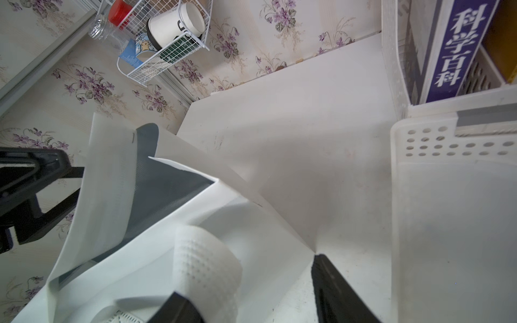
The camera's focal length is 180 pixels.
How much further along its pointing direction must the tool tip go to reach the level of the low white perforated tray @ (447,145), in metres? 0.165 metres
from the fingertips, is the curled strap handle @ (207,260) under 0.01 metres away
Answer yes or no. No
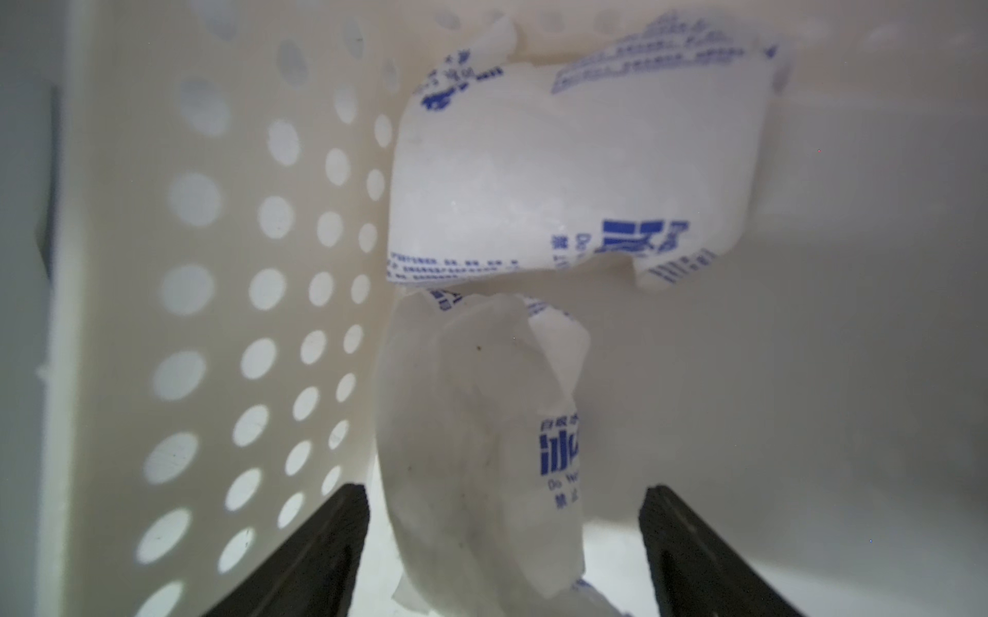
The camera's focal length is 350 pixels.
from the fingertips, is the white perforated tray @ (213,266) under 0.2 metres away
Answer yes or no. Yes
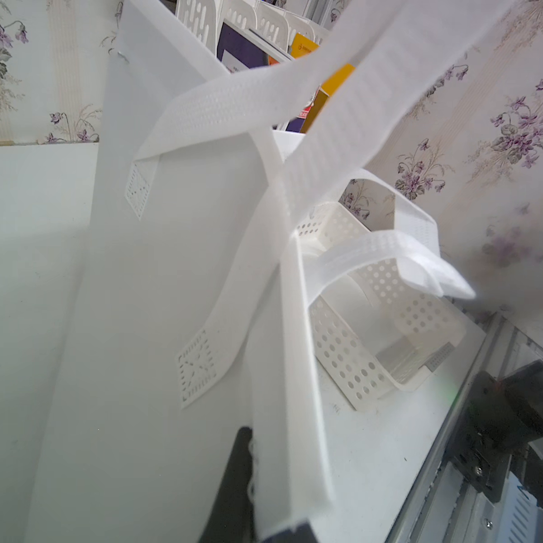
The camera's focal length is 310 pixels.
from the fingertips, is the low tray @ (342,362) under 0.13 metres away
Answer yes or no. No
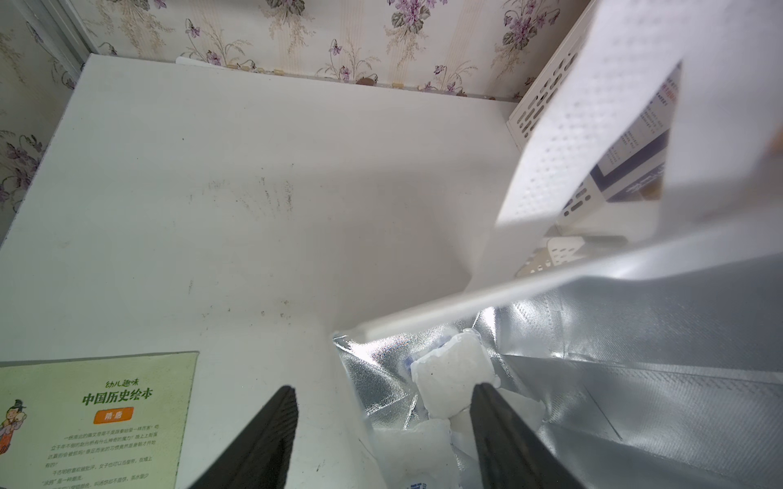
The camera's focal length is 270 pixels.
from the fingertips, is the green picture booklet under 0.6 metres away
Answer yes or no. Yes
